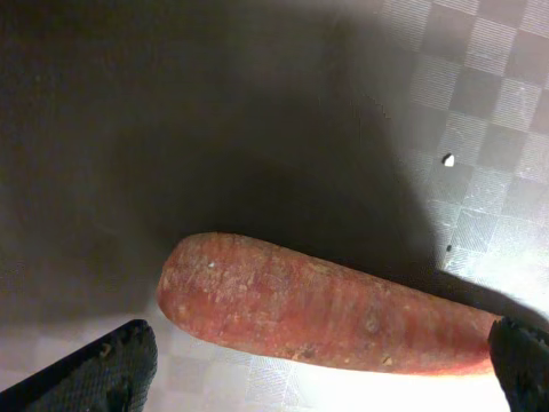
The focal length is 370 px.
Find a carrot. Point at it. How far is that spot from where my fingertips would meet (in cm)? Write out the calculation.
Where the fingertips would meet: at (317, 338), depth ≈ 9.5 cm
Carrot: at (257, 298), depth ≈ 8.8 cm
Ahead = object depth - fingertip depth = 8.8 - 9.5 = -0.7 cm
Right of the fingertips ≈ -1.4 cm
Down from the fingertips ≈ -1.2 cm
Distance = √(ahead² + right² + down²) = √((-0.7)² + (-1.4)² + (-1.2)²) = 2.0 cm
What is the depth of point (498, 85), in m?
0.102
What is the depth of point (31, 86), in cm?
9.1
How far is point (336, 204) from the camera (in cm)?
10.6
